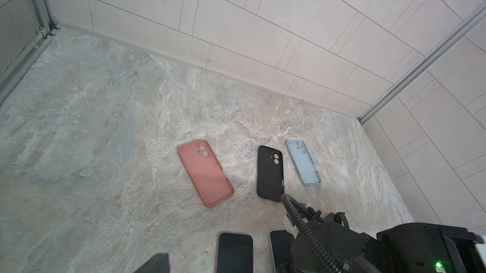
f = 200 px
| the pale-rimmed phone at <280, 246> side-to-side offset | 0.046 meters right |
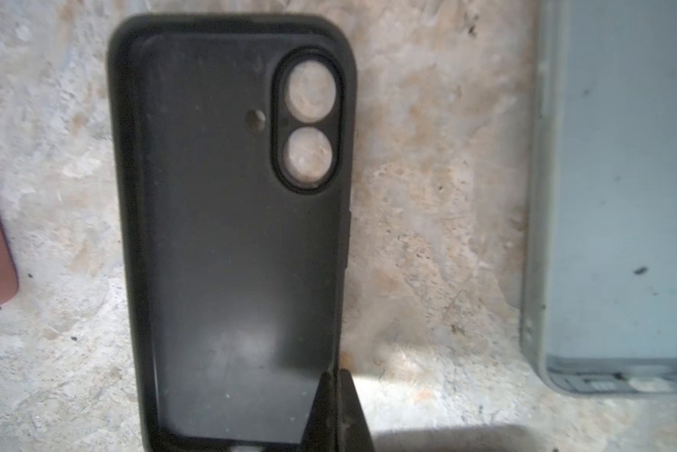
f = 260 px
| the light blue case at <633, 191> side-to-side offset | 0.090 meters right |
